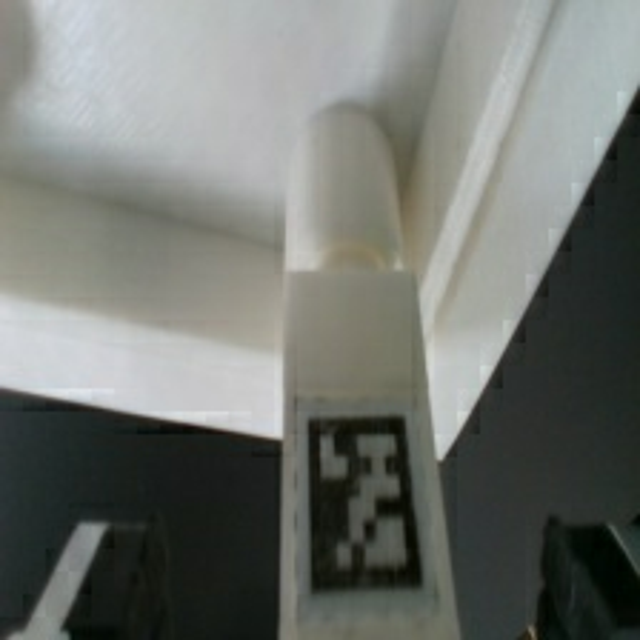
Prompt: Estimate the depth separation of the white tabletop at x=172, y=144 relative to point x=384, y=512. Round it. Reply in plain English.
Response: 5 centimetres, approximately.

Prompt: Estimate the depth separation of point x=481, y=495 relative to point x=35, y=421. Round it. Reply in plain English.
Response: 4 centimetres, approximately.

Prompt: Estimate the depth separation of point x=264, y=521 relative to point x=58, y=241. Round it. Reply in plain English.
Response: 12 centimetres, approximately.

Prompt: Estimate the depth separation of point x=115, y=324 relative to the white leg at x=358, y=372. Round it. Reply in plain English.
Response: 3 centimetres, approximately.

Prompt: Distance, the white leg at x=358, y=372 to the white tabletop at x=172, y=144? Round it. Reply in plain English.
Response: My estimate is 8 centimetres.

